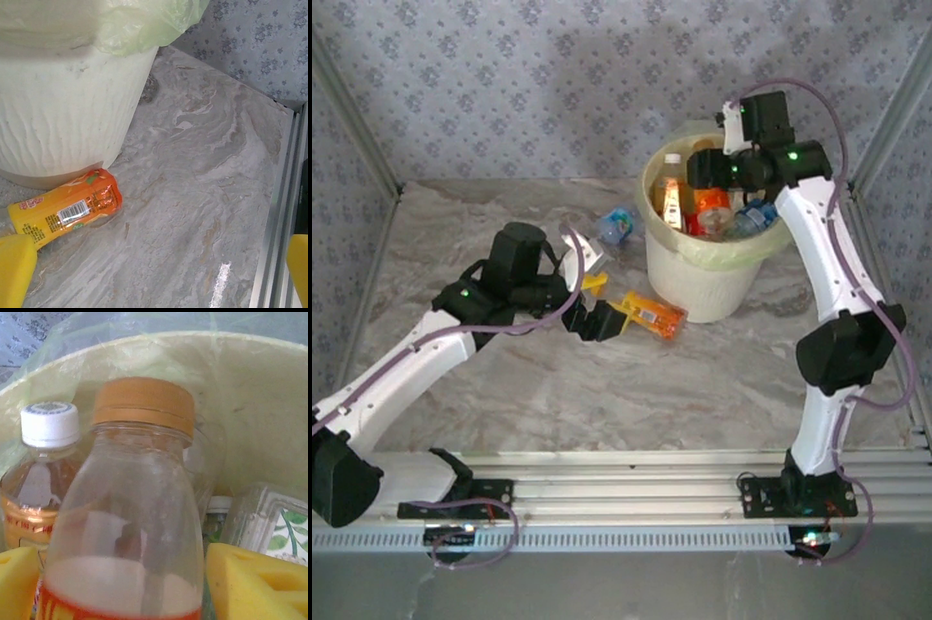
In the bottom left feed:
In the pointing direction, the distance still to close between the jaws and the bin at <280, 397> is 6.4 centimetres.
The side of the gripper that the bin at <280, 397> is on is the right.
